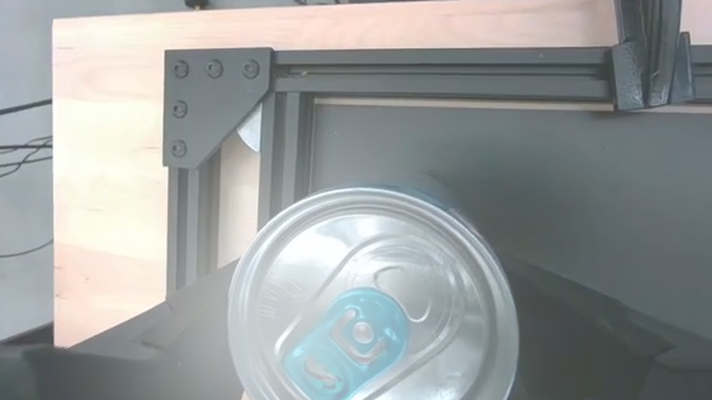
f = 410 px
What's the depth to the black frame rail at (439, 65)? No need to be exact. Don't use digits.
Eighteen centimetres

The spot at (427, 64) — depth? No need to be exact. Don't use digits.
Eighteen centimetres

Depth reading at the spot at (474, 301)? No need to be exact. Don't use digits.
Eight centimetres

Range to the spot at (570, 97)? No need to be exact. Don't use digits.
Seventeen centimetres

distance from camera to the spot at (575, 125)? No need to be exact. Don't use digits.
Eighteen centimetres

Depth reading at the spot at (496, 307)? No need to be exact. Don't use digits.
Seven centimetres

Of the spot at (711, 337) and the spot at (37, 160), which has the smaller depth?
The spot at (711, 337)

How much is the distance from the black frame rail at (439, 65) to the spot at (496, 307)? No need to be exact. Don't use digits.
Thirteen centimetres

